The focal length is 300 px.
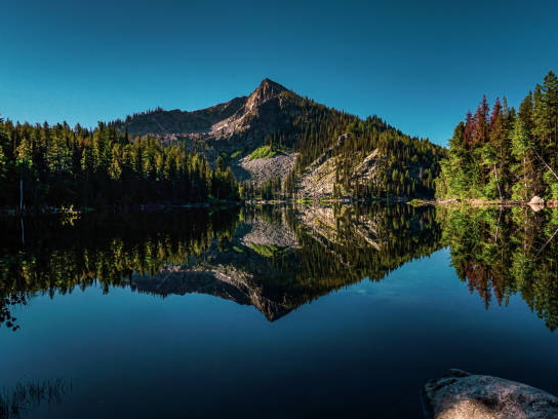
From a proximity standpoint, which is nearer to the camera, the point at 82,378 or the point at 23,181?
the point at 82,378

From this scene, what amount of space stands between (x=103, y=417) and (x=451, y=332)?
9.38 metres

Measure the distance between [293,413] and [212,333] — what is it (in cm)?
489

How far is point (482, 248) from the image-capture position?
20.5m

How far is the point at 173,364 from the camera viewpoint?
7796 millimetres

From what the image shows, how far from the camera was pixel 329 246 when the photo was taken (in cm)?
2554

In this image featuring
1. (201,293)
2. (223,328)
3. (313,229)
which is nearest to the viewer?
(223,328)

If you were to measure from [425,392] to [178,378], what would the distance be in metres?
5.42

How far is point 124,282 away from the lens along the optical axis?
15.5 metres

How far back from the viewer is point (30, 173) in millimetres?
64115

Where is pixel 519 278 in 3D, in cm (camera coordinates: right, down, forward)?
(1093, 315, 1315)

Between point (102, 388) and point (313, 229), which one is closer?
point (102, 388)

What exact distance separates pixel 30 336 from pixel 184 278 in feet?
26.0

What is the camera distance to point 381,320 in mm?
10380

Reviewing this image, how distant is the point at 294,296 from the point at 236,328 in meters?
4.20

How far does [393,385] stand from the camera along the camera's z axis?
21.3 feet

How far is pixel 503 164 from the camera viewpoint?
61.5 meters

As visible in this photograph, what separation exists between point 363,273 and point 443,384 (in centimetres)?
1132

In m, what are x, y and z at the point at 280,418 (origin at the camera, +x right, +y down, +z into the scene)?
(0.03, 3.93, 5.60)

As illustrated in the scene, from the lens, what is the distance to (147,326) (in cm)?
1071

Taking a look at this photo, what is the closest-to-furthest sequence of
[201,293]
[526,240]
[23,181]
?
[201,293] < [526,240] < [23,181]

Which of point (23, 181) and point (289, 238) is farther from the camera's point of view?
point (23, 181)

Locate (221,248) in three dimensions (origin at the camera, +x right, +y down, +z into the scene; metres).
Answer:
(-5.35, 3.58, 27.76)
